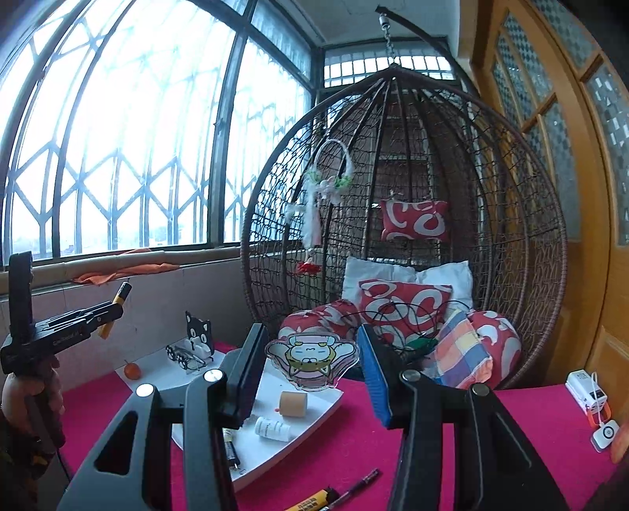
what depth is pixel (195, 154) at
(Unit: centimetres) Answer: 86.5 centimeters.
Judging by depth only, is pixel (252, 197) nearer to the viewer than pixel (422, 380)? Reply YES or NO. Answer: NO.
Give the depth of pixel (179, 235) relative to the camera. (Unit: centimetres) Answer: 86.7 centimeters.
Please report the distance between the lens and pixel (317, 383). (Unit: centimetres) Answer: 9.4 centimeters.
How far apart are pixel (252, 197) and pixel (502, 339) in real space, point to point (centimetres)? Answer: 79.4 centimeters.
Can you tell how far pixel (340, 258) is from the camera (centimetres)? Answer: 109.4 centimeters.
